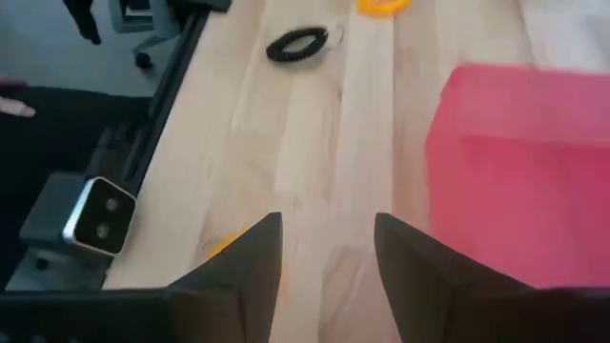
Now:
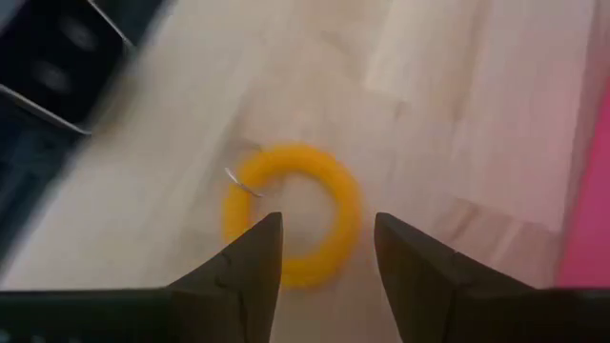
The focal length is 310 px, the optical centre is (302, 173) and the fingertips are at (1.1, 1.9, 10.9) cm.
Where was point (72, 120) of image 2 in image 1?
[114, 251]
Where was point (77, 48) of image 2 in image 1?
[110, 211]
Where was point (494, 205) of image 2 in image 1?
[354, 245]
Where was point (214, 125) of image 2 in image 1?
[193, 231]
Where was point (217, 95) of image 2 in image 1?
[191, 213]
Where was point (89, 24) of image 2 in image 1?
[114, 196]
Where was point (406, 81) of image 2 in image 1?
[297, 183]
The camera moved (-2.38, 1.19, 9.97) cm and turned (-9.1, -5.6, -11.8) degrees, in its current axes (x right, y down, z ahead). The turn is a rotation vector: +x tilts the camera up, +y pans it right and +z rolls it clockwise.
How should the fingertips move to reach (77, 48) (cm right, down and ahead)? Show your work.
Same point in image 1: (110, 211)
Lens distortion: small
Corrected for the turn = (110, 211) rotated by (9.1, 5.6, 11.8) degrees = (150, 126)
Shift in y = 126 - 48 = 78 px
Pixels from centre = 126 - 173 = -47 px
Depth = (focal length * move down - pixels from centre * move ahead) / shift = (310 * 1.19 - (-47) * 9.97) / 78 = (368.9 - (-468.59)) / 78 = 837.49 / 78 = 10.7 cm
Right of the camera ~ -7.9 cm
Down from the camera ~ -4.4 cm
Offset = (right, down, depth) - fingertips = (-7.9, -4.4, 10.7) - (1.1, 1.9, 10.9) = (-9.0, -6.3, -0.2) cm
Would closing now pinch that exact spot? no
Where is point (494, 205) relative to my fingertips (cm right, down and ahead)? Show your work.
Same point in image 1: (354, 245)
Lens distortion: small
Corrected for the turn = (354, 245) rotated by (9.1, 5.6, 11.8) degrees = (373, 208)
Shift in x = 373 - 494 = -121 px
Pixels from centre = 373 - 302 = 71 px
Depth = (focal length * move right - pixels from centre * move ahead) / shift = (310 * (-2.38) - 71 * 9.97) / (-121) = (-737.8 - 707.87) / (-121) = -1445.67 / (-121) = 11.9 cm
Right of the camera = (x - centre x) * depth / focal length = (494 - 302) * 11.9 / 310 = 7.4 cm
Down from the camera = (y - centre y) * depth / focal length = (205 - 173) * 11.9 / 310 = 1.2 cm
Offset = (right, down, depth) - fingertips = (7.4, 1.2, 11.9) - (1.1, 1.9, 10.9) = (6.3, -0.7, 1.0) cm
Would closing now pinch that exact spot? no
